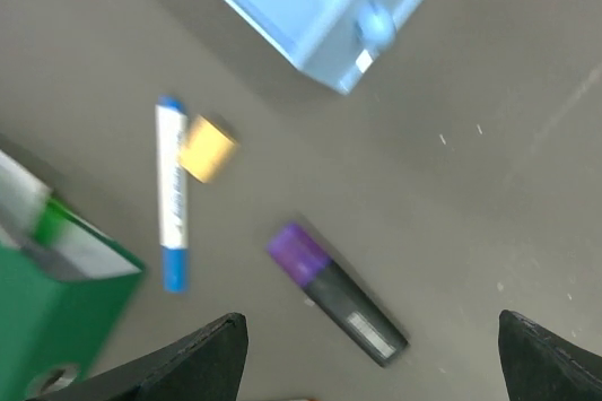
**Question:** Assuming the gripper stays put, which way should the purple-capped black marker at (295, 250) be moved to align with it? Answer left or right.
**Answer:** Right

**Question:** How must the purple-capped black marker at (295, 250) translate in the camera frame (left/right, up/down, forward/back) to arrive where the blue-ended pen at (169, 111) is? I need it in centimetres. No need to be exact.
**Answer:** Left 8 cm, up 9 cm and forward 1 cm

**Question:** Tell me which way the yellow block at (207, 148) should move sideways to be centred in the frame.
**Answer:** Right

**Question:** To get to the purple-capped black marker at (295, 250), does the yellow block at (207, 148) need to travel up or down in the frame?
**Answer:** Down

**Question:** would the gripper's fingertips end up beyond the yellow block at (207, 148) after going 32 cm forward?
**Answer:** Yes

